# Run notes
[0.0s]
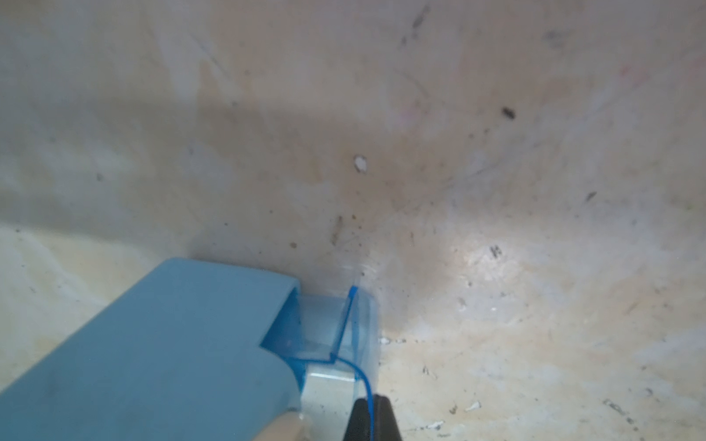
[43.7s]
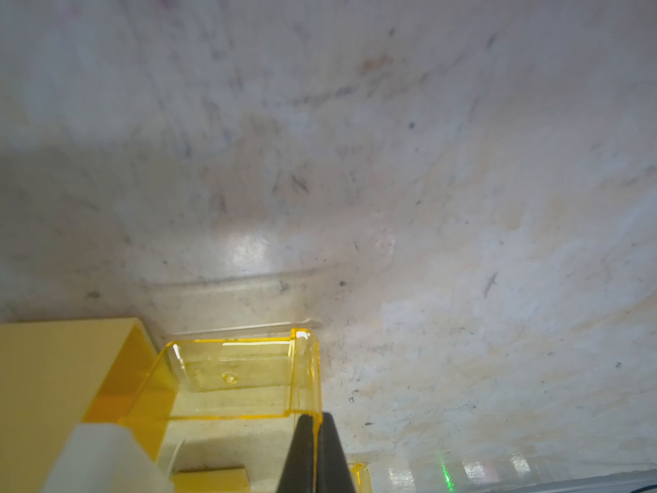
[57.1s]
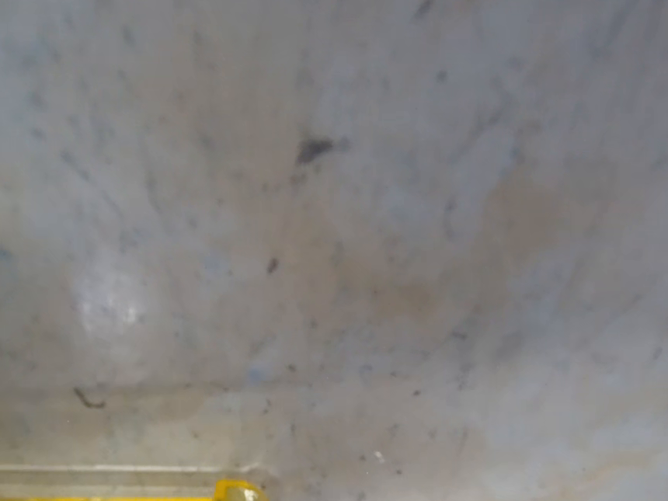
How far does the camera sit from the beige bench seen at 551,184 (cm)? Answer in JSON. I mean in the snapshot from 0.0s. {"answer_cm": 7.2}
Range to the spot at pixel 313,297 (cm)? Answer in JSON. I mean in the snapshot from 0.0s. {"answer_cm": 10.6}
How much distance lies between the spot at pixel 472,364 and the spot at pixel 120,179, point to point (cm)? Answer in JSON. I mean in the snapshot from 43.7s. {"answer_cm": 15.1}
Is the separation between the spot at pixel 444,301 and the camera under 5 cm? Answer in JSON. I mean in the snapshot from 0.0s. {"answer": false}
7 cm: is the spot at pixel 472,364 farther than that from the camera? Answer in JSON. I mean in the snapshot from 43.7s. {"answer": true}
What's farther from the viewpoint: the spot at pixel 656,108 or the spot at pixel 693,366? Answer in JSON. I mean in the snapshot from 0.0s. {"answer": "spot at pixel 693,366"}
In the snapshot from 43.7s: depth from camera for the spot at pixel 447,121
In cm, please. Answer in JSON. {"answer_cm": 6.8}
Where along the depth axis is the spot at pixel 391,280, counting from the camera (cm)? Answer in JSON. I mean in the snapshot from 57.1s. {"answer_cm": 7.2}
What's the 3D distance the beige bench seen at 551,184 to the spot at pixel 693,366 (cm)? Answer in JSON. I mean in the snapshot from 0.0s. {"answer_cm": 8.0}
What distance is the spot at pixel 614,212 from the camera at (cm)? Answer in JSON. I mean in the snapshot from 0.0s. {"answer_cm": 7.1}
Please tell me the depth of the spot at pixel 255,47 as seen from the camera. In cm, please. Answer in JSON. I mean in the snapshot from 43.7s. {"answer_cm": 5.5}
